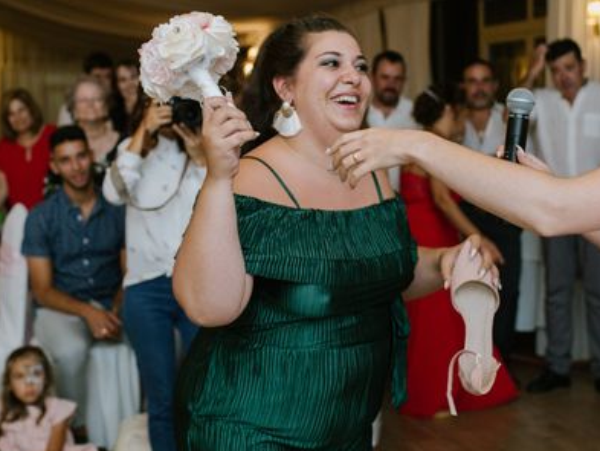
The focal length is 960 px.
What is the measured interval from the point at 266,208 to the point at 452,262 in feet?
1.26

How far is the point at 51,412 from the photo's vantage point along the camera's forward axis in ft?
12.3

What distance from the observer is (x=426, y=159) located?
1.46m

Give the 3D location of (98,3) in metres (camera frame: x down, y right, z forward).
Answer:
(-2.33, -2.12, 10.08)

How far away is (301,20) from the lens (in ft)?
6.75

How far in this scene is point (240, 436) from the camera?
1.78m

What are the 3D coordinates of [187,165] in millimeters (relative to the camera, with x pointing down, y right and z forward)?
(-229, -432, 3690)

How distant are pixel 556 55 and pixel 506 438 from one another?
213cm

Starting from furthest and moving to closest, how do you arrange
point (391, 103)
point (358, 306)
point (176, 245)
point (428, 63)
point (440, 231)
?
point (428, 63) → point (391, 103) → point (440, 231) → point (176, 245) → point (358, 306)

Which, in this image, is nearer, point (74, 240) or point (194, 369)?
point (194, 369)

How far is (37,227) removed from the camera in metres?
4.19

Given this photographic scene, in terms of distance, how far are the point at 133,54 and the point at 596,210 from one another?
12410 mm

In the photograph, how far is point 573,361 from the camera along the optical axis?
575cm

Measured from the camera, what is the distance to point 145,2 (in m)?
9.24

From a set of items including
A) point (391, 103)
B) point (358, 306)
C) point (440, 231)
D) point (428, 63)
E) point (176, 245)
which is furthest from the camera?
point (428, 63)

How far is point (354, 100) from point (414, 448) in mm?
2674

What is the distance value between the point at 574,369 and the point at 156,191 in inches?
122

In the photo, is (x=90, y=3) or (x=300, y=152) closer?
(x=300, y=152)

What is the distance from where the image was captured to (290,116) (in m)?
1.93

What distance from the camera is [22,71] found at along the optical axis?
15764 millimetres

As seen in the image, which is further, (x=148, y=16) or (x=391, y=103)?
(x=148, y=16)

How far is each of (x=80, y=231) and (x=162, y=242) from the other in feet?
2.40

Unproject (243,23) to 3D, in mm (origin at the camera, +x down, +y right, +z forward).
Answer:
(-2285, -641, 10809)
